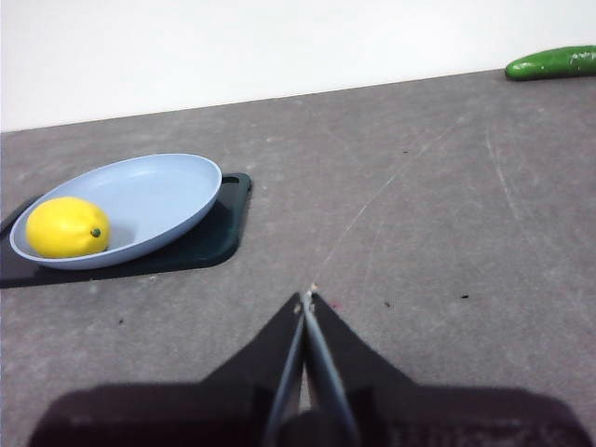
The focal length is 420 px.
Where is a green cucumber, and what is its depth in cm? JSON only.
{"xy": [551, 62], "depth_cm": 61.1}
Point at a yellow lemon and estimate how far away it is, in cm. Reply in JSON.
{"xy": [66, 227], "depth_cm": 34.2}
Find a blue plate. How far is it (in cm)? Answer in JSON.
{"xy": [164, 191], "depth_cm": 46.2}
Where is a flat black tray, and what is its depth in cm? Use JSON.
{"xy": [223, 237], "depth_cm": 38.7}
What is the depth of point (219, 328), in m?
0.299
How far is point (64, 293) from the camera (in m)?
0.356
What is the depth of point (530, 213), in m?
0.362
